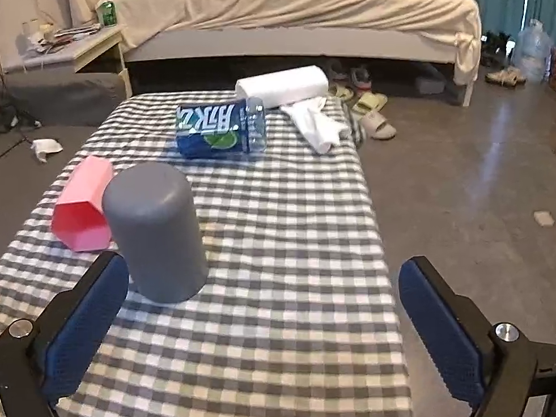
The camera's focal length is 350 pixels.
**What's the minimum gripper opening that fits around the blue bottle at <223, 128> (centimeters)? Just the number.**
6.5

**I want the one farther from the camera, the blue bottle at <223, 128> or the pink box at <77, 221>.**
blue bottle

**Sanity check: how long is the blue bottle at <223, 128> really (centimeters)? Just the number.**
10.8

